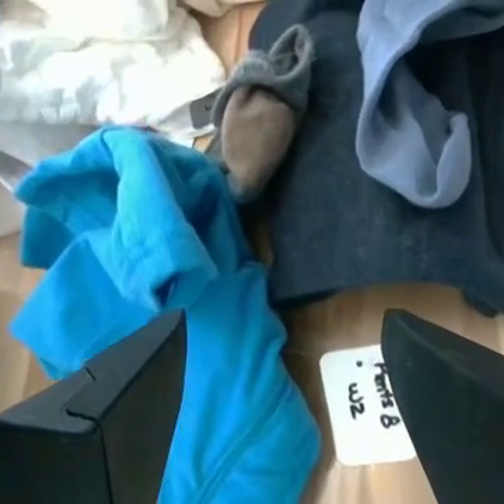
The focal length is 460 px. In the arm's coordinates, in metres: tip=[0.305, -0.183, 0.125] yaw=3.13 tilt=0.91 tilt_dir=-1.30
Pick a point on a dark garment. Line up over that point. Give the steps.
Dark garment: pixel (356, 238)
Spot straight below the gripper: (354, 424)
Error right in the image ≈ 0.017 m
Error up in the image ≈ 0.056 m
Image right, in the arm's axes = (cos(yaw), sin(yaw)) = (cos(3.13), sin(3.13)) = (-1.000, 0.012)
Image up, in the arm's axes = (-sin(yaw), cos(yaw)) = (-0.012, -1.000)
Move = error right · image right + error up · image up = 0.017 · (-1.000, 0.012) + 0.056 · (-0.012, -1.000) = (-0.018, -0.056) m
Goal = tip + move = (0.305, -0.183) + (-0.018, -0.056) = (0.287, -0.239) m
Length of the move = √((-0.018)² + (-0.056)²) = 0.059 m
Lined up already (within 0.02 m)? 0.059 ≥ 0.02, so no
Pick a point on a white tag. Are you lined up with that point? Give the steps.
White tag: pixel (371, 440)
Spot straight below the gripper: (354, 424)
Error right in the image ≈ 0.007 m
Error up in the image ≈ -0.008 m
Image right, in the arm's axes = (cos(yaw), sin(yaw)) = (cos(3.13), sin(3.13)) = (-1.000, 0.012)
Image up, in the arm's axes = (-sin(yaw), cos(yaw)) = (-0.012, -1.000)
Move = error right · image right + error up · image up = 0.007 · (-1.000, 0.012) + (-0.008) · (-0.012, -1.000) = (-0.007, 0.008) m
Goal = tip + move = (0.305, -0.183) + (-0.007, 0.008) = (0.298, -0.175) m
Length of the move = √((-0.007)² + 0.008²) = 0.011 m
Lined up (within 0.02 m)? 0.011 < 0.02, so yes
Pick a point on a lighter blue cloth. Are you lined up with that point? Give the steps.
Lighter blue cloth: pixel (135, 240)
Spot straight below the gripper: (354, 424)
Error right in the image ≈ -0.061 m
Error up in the image ≈ 0.052 m
Image right, in the arm's axes = (cos(yaw), sin(yaw)) = (cos(3.13), sin(3.13)) = (-1.000, 0.012)
Image up, in the arm's axes = (-sin(yaw), cos(yaw)) = (-0.012, -1.000)
Move = error right · image right + error up · image up = -0.061 · (-1.000, 0.012) + 0.052 · (-0.012, -1.000) = (0.060, -0.053) m
Goal = tip + move = (0.305, -0.183) + (0.060, -0.053) = (0.365, -0.236) m
Length of the move = √(0.060² + (-0.053)²) = 0.080 m
Lined up (within 0.02 m)? 0.080 ≥ 0.02, so no
